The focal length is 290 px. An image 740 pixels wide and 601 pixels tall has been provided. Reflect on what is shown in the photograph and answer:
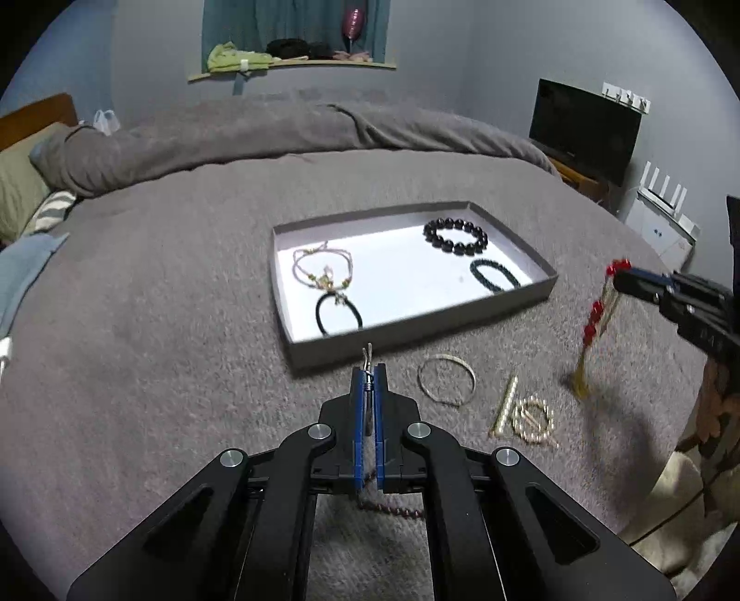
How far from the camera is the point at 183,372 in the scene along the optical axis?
0.206 m

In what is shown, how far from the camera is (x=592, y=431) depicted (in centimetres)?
17.4

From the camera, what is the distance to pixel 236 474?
0.059 m

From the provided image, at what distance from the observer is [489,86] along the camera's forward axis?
1640 millimetres

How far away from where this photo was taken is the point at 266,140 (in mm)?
620

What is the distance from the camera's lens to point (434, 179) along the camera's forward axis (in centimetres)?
55.4

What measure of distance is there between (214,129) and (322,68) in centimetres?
167.3

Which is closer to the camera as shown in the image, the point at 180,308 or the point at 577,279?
the point at 180,308

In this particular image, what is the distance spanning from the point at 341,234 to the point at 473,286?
0.584ft

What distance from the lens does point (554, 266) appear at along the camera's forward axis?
34.6 cm

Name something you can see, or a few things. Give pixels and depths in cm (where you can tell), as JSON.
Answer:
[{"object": "pearl bar clip", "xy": [504, 407], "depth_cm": 19.1}, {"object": "grey tray", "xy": [419, 331], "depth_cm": 23.4}, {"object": "dark braided bracelet", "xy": [494, 275]}, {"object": "black band", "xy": [339, 315]}, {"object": "pearl ring clip", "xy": [532, 421]}, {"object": "silver bangle", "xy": [447, 379]}]

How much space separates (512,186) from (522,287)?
0.469m

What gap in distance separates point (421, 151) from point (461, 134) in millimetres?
166

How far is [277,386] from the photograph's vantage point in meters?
0.208

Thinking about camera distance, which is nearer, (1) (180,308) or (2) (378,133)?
(1) (180,308)

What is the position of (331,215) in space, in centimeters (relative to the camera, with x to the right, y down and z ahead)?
(-4.9, -11.3, 34.4)

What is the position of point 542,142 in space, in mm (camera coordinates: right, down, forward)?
(1077, -1020, 1325)

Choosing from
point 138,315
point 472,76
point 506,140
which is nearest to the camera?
point 138,315
